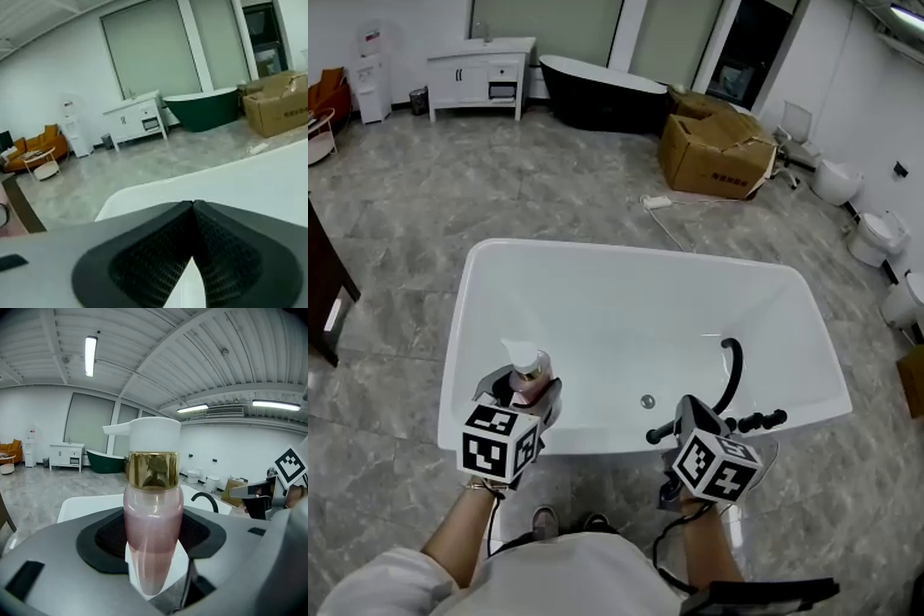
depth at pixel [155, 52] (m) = 3.28
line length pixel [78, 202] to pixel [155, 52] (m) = 2.82
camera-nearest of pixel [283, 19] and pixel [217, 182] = pixel [217, 182]
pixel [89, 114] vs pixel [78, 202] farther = pixel [89, 114]
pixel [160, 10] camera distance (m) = 2.92
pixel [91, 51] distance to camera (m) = 3.38
